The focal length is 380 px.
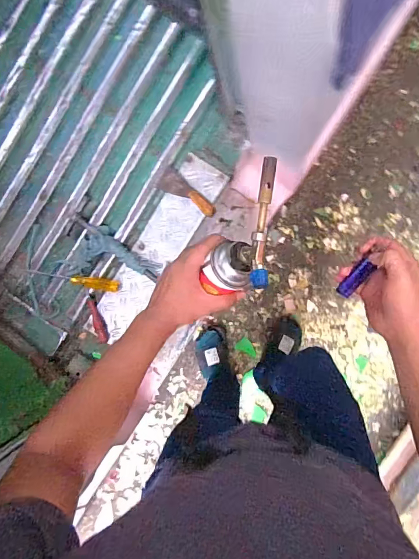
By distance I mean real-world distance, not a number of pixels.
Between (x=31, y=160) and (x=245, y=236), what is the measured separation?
1.821ft

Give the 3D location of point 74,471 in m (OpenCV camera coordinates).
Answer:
(-0.138, 0.196, 0.393)

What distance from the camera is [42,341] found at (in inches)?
34.61

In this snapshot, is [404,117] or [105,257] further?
[404,117]

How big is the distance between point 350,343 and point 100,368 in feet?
3.438

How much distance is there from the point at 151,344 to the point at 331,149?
1.099 meters

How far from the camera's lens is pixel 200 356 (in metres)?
1.314

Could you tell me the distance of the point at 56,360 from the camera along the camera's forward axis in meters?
0.873

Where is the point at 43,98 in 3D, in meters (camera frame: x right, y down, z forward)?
(-0.378, -0.411, 0.876)

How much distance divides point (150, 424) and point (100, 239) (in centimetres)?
75.9

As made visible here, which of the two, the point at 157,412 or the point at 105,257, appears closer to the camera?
the point at 105,257

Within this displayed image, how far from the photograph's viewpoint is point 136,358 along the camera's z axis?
47.3cm

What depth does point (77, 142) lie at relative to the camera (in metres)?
0.877

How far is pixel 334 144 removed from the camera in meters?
1.310

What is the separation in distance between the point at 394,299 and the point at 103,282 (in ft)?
2.054

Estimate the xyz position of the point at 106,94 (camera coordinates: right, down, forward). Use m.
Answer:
(-0.233, -0.416, 0.867)

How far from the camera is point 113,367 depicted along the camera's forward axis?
1.514ft

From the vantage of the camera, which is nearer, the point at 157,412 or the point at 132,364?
the point at 132,364

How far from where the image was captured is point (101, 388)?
44.6 centimetres

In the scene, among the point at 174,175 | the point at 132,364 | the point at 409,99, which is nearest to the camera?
the point at 132,364

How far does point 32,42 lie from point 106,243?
1.620 feet

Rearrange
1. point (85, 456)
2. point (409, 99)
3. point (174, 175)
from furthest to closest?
point (409, 99), point (174, 175), point (85, 456)

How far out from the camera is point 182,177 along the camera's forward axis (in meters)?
0.843
